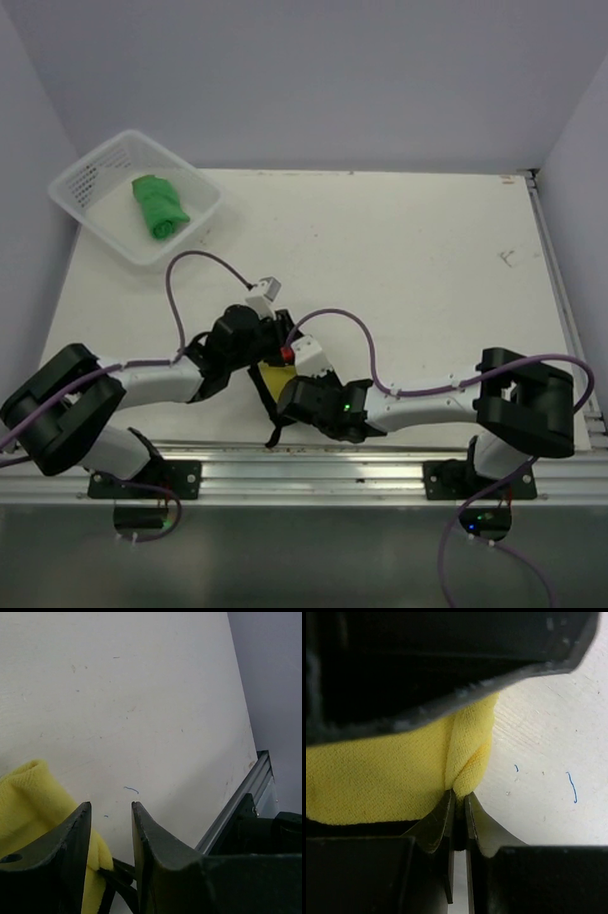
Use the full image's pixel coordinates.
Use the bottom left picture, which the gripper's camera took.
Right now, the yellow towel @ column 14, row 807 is 2.4 in from the gripper tips.
